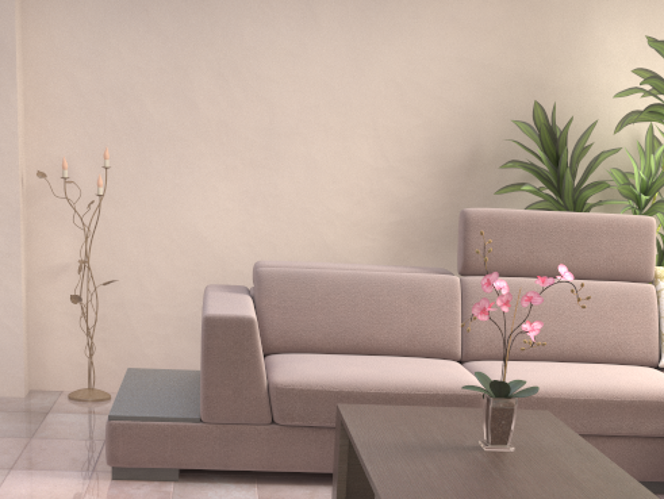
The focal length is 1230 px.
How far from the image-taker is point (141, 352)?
5.81 m

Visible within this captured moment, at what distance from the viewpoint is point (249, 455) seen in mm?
4225

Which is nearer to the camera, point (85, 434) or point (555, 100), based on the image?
point (85, 434)

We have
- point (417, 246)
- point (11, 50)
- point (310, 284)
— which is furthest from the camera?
point (417, 246)

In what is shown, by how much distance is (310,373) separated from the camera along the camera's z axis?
14.1ft

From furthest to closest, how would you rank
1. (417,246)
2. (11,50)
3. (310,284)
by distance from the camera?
1. (417,246)
2. (11,50)
3. (310,284)

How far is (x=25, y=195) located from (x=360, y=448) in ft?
9.37

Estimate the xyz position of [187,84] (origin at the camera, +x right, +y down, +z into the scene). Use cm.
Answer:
(-64, -70, 575)

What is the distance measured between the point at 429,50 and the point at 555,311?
1516 mm

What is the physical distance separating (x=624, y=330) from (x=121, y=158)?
237cm

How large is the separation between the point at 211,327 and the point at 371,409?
64 cm

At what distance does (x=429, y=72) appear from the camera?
19.2ft

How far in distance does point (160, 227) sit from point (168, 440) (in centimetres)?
176

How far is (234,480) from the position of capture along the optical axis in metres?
4.29

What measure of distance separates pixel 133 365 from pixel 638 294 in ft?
7.68

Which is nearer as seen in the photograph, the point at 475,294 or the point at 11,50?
the point at 475,294

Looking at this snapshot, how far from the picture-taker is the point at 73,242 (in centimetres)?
575

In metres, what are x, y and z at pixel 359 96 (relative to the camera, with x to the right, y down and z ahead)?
(0.12, -0.66, 5.82)

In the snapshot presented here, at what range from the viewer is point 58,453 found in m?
4.56

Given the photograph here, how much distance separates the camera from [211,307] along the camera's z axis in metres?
4.36

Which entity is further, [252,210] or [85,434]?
[252,210]

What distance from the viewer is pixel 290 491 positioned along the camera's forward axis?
4179 mm

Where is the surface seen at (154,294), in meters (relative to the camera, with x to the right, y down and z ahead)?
(-0.82, 0.21, 5.80)
